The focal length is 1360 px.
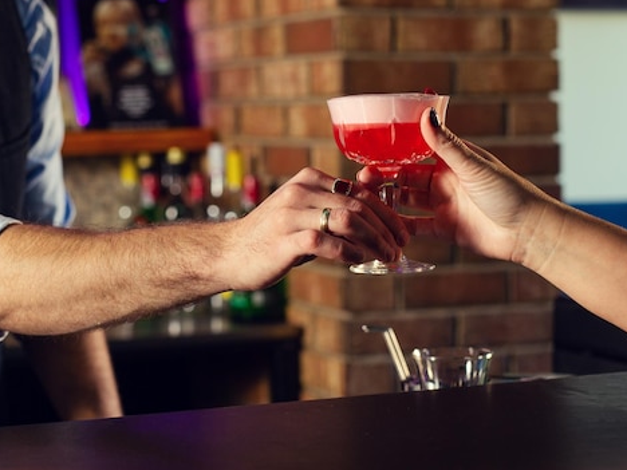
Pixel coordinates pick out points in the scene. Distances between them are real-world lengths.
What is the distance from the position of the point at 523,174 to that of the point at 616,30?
3.42ft

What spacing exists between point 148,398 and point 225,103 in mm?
747

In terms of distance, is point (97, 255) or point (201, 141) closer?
point (97, 255)

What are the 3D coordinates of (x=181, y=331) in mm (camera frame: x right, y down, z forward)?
(-286, 209, 2938)

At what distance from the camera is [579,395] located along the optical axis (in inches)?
57.2

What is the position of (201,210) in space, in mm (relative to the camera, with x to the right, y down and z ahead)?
(-268, -58, 3253)

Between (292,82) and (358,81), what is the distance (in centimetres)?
23

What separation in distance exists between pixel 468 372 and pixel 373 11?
1.36m

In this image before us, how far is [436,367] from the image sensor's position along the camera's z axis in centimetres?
158

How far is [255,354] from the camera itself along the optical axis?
310 centimetres

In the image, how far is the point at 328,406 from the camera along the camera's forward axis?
1418mm

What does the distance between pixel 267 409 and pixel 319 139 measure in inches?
59.0

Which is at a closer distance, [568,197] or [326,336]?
[326,336]

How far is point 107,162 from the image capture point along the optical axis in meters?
3.40

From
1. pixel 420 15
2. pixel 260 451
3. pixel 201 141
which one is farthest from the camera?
pixel 201 141

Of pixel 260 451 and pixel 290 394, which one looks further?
pixel 290 394

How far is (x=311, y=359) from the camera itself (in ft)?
9.89

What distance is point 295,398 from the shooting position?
10.0ft

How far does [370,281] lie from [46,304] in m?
1.36

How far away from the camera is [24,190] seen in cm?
216

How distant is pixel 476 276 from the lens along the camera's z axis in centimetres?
296

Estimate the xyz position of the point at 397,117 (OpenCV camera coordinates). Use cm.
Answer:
(10, -13, 155)

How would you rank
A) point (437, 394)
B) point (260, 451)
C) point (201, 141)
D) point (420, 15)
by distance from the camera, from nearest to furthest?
1. point (260, 451)
2. point (437, 394)
3. point (420, 15)
4. point (201, 141)
